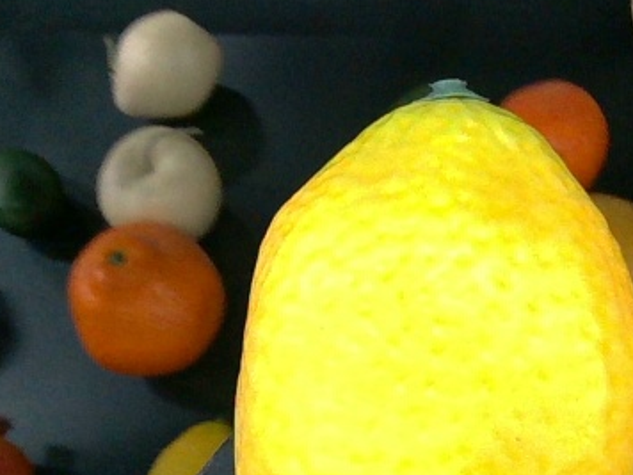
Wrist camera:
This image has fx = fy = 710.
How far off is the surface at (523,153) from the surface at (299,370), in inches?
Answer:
about 1.4 inches
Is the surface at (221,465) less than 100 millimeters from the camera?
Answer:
yes
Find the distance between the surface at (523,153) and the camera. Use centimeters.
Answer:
about 7.9 centimeters
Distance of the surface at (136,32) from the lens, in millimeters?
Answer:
about 558 millimeters
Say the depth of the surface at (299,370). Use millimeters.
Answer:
about 70 millimeters
